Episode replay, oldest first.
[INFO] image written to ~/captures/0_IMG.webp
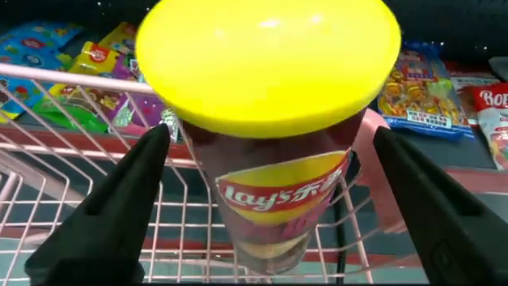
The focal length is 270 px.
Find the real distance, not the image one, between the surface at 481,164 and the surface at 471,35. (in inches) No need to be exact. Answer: Approximately 12 in.
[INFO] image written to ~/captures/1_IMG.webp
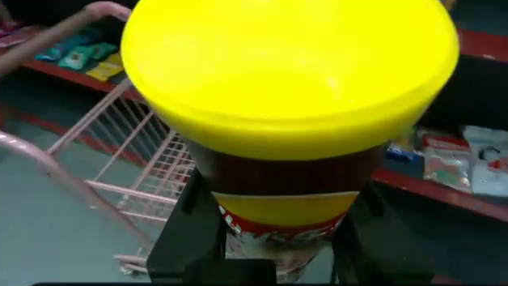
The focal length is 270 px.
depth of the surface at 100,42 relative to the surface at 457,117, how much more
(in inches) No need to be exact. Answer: Around 10 in, I think.
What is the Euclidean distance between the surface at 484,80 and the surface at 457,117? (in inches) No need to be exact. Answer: 6 in or so.
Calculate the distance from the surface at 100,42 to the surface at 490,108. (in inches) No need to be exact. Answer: Estimated: 60 in.
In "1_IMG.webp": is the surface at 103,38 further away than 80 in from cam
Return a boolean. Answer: False
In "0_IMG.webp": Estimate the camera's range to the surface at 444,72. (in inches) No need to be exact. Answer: Approximately 20 in.
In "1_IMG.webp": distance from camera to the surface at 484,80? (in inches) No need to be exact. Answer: 32 in.
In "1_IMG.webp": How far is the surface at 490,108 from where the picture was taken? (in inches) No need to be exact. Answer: I'd say 34 in.
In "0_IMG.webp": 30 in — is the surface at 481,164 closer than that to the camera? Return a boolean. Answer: True
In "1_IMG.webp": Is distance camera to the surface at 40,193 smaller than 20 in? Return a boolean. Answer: False
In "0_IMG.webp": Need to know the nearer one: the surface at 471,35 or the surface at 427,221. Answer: The surface at 427,221 is the nearer one.
